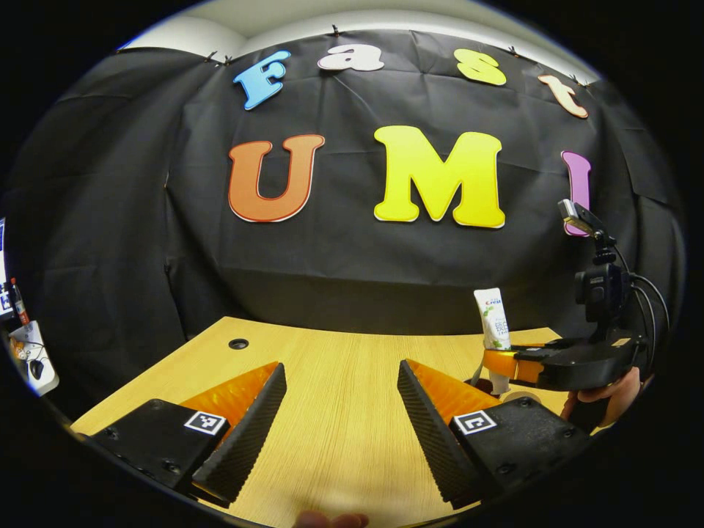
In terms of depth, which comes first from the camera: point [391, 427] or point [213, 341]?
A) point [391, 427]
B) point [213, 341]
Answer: A) point [391, 427]
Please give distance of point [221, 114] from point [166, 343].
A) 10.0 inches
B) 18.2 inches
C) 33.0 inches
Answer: C) 33.0 inches
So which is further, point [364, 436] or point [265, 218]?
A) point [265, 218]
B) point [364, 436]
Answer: A) point [265, 218]
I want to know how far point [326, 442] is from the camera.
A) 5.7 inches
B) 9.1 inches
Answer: B) 9.1 inches
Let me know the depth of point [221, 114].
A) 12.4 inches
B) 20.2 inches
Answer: B) 20.2 inches
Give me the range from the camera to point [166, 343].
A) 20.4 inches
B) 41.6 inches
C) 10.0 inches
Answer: A) 20.4 inches
